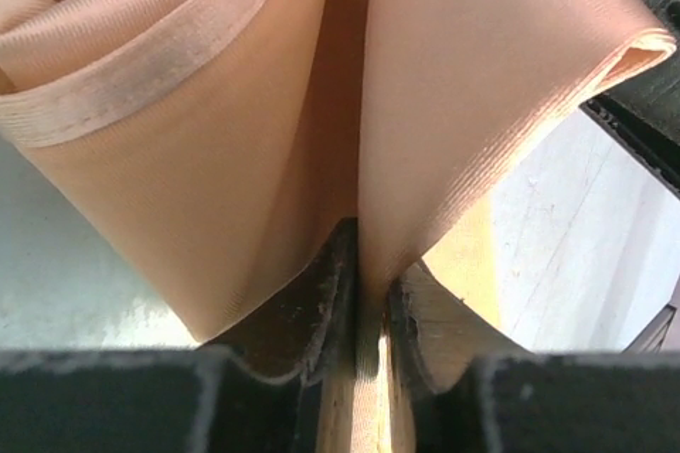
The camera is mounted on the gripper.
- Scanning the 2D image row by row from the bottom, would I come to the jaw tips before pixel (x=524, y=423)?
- No.
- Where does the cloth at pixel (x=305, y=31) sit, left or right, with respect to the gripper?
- Left, no doubt.
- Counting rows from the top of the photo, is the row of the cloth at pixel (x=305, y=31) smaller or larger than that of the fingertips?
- The row number is smaller for the cloth at pixel (x=305, y=31).
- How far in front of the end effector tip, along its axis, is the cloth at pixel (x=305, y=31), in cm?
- Around 0.7 centimetres forward.
